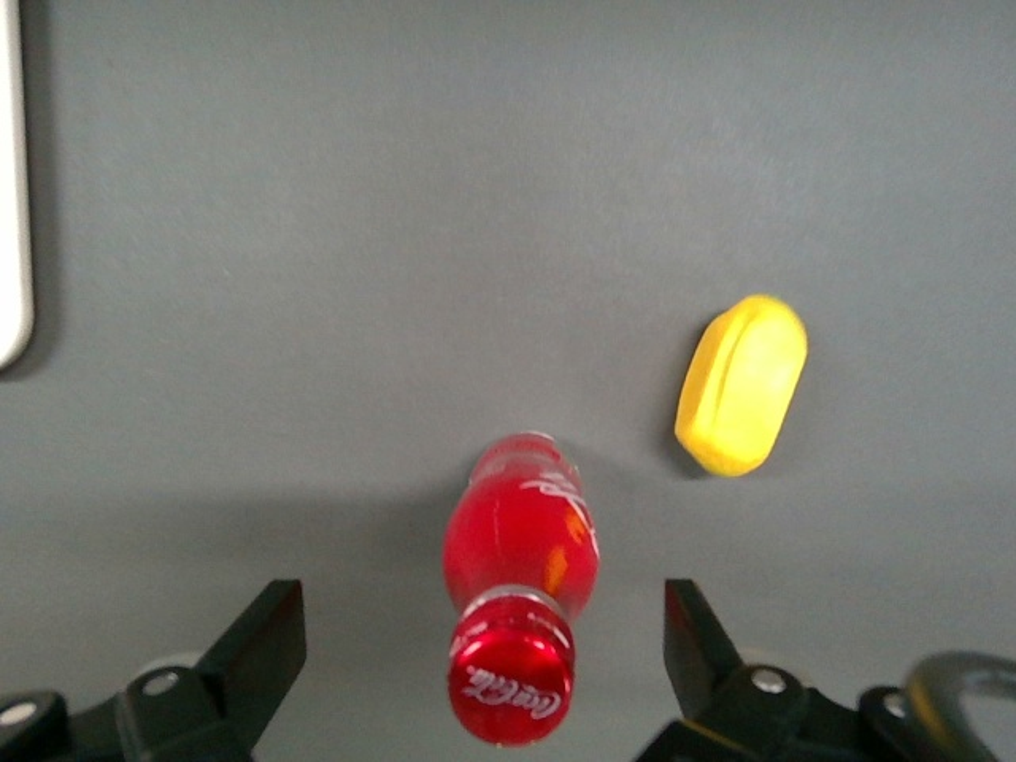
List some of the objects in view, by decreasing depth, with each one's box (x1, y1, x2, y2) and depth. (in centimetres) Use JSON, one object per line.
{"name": "yellow plastic object", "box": [675, 295, 806, 476], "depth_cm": 27.2}
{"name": "red soda bottle", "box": [444, 432, 598, 746], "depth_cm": 17.1}

